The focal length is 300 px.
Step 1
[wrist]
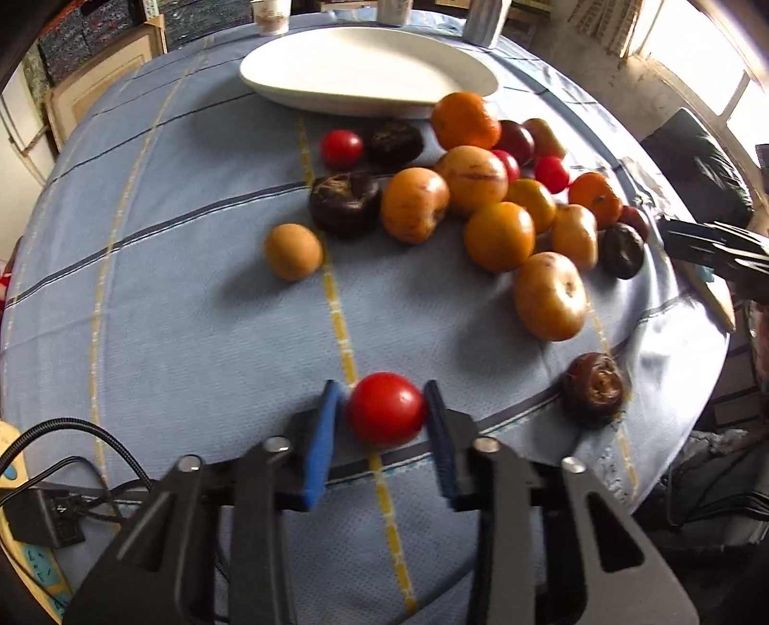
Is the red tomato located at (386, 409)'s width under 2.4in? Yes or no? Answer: yes
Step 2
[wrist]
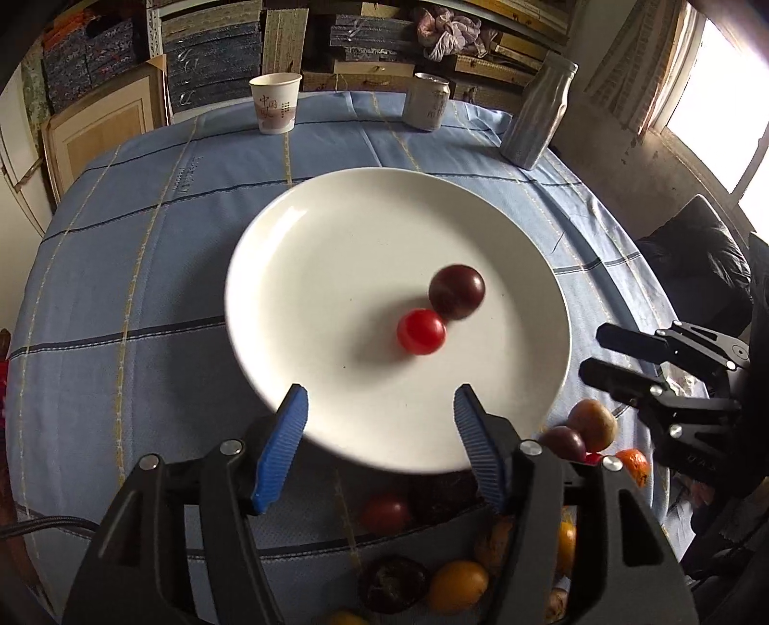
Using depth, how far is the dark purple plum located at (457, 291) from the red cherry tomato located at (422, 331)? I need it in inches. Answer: approximately 1.5in
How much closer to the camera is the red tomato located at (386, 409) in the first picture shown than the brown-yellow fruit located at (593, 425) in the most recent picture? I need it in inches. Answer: 2.3in
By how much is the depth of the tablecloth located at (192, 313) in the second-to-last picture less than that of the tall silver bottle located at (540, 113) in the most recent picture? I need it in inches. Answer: 7.2in
